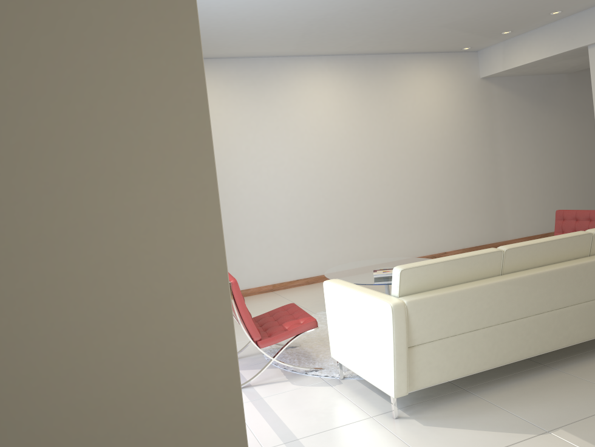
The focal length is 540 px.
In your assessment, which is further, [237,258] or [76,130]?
[237,258]

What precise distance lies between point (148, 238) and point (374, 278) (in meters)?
4.54

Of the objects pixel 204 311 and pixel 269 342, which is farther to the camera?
pixel 269 342

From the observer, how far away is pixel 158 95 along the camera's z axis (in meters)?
1.12

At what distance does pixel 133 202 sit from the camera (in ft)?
3.65

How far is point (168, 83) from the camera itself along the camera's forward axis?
1.12 m

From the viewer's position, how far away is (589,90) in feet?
30.8

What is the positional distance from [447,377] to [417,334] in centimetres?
42

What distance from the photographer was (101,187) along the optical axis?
1.09 metres

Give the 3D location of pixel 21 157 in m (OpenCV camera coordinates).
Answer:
(-0.53, -0.13, 1.03)

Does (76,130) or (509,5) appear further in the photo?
(509,5)

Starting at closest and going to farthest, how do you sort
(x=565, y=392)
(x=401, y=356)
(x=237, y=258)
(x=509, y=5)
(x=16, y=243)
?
(x=16, y=243)
(x=401, y=356)
(x=565, y=392)
(x=509, y=5)
(x=237, y=258)

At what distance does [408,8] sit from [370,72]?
2.11 meters

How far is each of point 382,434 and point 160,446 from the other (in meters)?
2.28

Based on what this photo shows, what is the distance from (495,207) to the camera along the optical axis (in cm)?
873

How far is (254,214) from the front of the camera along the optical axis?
726 centimetres

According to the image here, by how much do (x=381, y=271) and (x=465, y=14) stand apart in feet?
10.6

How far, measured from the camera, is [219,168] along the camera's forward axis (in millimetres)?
7065

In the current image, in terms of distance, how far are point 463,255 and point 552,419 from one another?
3.38 feet

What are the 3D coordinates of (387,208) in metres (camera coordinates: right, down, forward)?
(1.34, -0.22, 8.00)

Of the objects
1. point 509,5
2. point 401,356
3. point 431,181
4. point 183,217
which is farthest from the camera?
point 431,181

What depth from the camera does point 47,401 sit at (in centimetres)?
107

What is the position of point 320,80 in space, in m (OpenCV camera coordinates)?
(0.33, -2.03, 7.53)
